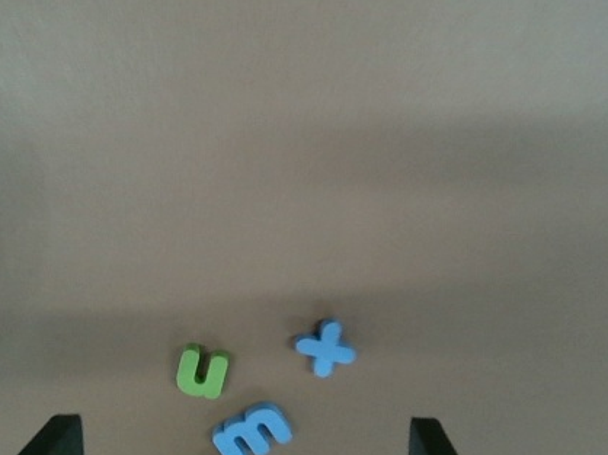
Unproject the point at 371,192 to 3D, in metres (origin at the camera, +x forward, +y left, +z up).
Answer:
(0.273, -0.032, 0.017)

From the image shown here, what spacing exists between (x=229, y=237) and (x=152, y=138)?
0.058 meters

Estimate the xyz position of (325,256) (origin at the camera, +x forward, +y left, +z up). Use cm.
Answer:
(27.8, -1.0, -1.4)

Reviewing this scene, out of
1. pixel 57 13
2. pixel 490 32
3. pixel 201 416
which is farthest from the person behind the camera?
pixel 201 416

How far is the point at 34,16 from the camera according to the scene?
24.0cm

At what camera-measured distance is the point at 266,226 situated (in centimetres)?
27.2

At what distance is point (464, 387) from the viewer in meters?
0.302

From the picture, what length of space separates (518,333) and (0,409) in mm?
270

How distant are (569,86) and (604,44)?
24 millimetres

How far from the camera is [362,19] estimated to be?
0.255 m

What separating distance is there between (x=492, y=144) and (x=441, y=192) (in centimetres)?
3.3

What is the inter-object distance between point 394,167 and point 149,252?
0.408 ft

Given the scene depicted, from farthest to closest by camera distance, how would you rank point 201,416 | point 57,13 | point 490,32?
point 201,416 > point 490,32 > point 57,13

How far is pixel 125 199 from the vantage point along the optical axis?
26.2 centimetres

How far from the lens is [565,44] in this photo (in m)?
0.267

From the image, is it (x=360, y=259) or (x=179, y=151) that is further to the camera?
(x=360, y=259)

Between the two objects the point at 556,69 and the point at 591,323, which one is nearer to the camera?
the point at 556,69

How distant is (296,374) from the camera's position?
11.43 inches

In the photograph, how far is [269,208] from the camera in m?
0.270

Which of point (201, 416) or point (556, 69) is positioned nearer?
point (556, 69)

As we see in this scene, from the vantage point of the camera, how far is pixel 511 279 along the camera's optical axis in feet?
0.953

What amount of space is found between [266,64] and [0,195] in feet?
0.449

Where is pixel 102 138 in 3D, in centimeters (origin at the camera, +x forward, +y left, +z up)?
(25.4, 9.2, 4.1)
